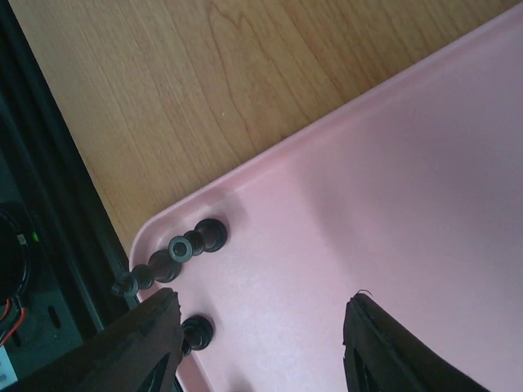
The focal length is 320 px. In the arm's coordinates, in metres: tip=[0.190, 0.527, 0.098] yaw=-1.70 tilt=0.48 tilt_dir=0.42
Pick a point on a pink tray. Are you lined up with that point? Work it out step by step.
Pink tray: pixel (393, 199)
Where the gripper would land: (304, 254)
Offset right in the picture ≈ 0.044 m
Offset up in the picture ≈ 0.030 m
Picture right, in the arm's axes = (cos(yaw), sin(yaw)) = (cos(-1.70), sin(-1.70)) = (-0.129, -0.992)
Picture up, in the arm's axes = (-sin(yaw), cos(yaw)) = (0.992, -0.129)
Move = offset right × picture right + offset up × picture up = 0.044 × (-0.129, -0.992) + 0.030 × (0.992, -0.129) = (0.024, -0.048) m
Goal = tip + move = (0.190, 0.527) + (0.024, -0.048) = (0.214, 0.479) m
Length of the move = √(0.024² + (-0.048)²) = 0.054 m
Lined up (within 0.02 m)? 0.054 ≥ 0.02, so no
